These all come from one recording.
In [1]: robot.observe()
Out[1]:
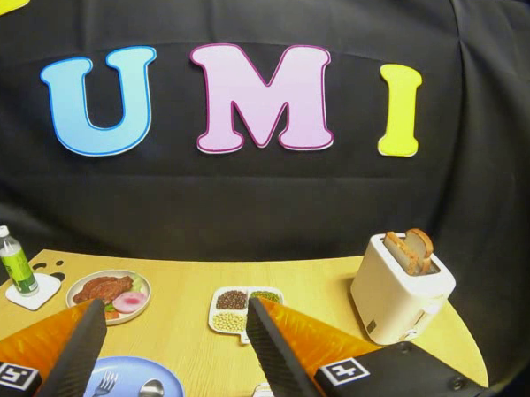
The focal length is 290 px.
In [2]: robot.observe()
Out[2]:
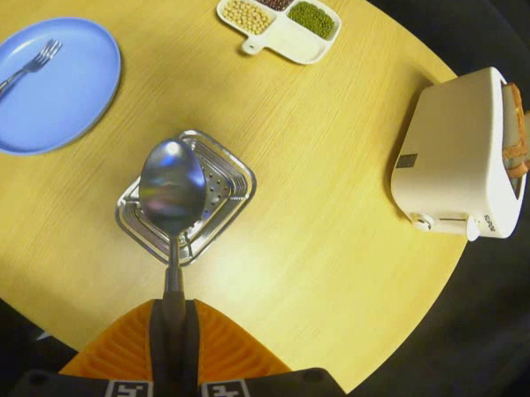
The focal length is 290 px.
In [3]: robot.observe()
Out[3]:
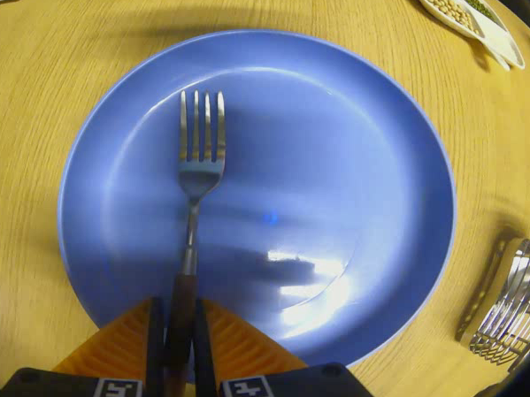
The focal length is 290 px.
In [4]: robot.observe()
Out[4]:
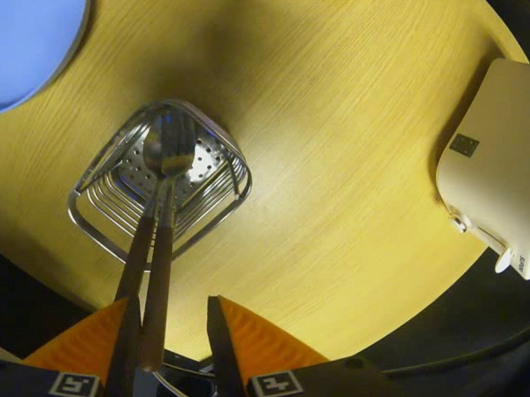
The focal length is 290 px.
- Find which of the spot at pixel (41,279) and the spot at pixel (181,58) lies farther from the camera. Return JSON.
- {"value": "spot at pixel (41,279)"}
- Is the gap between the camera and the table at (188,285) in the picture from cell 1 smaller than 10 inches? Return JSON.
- {"value": false}
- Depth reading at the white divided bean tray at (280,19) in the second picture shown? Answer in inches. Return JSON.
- {"value_in": 12.7}
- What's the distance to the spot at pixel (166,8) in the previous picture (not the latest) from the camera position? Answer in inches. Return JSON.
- {"value_in": 6.4}
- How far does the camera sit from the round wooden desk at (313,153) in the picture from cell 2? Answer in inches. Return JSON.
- {"value_in": 13.3}
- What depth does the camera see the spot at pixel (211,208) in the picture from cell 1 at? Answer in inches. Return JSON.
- {"value_in": 29.9}
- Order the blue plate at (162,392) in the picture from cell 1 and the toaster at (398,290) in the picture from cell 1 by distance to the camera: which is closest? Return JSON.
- {"value": "blue plate"}
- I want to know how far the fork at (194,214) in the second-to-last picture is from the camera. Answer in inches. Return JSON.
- {"value_in": 5.4}
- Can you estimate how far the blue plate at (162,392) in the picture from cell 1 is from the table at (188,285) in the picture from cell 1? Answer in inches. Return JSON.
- {"value_in": 13.9}
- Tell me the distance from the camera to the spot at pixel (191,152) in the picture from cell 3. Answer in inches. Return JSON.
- {"value_in": 5.5}
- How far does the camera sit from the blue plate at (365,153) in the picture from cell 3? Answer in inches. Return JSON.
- {"value_in": 5.9}
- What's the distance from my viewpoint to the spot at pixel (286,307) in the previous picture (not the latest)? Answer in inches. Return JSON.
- {"value_in": 5.5}
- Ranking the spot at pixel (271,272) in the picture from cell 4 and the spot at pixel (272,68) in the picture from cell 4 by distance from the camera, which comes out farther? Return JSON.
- {"value": "spot at pixel (271,272) in the picture from cell 4"}
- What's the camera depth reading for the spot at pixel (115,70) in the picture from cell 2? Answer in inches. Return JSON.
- {"value_in": 10.3}
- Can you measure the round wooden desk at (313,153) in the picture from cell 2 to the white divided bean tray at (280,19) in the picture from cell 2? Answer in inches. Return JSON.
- {"value_in": 8.3}
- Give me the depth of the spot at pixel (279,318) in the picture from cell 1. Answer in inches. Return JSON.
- {"value_in": 5.0}
